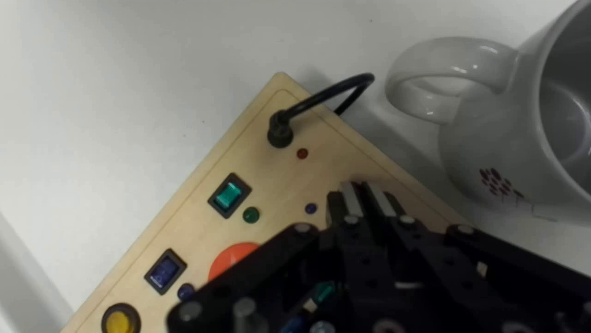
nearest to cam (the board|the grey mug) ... The grey mug.
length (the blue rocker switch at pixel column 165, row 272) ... 2.1 cm.
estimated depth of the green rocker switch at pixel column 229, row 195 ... 17.5 cm.
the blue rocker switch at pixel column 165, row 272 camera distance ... 17.8 cm.
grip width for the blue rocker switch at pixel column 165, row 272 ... 1.4 cm.
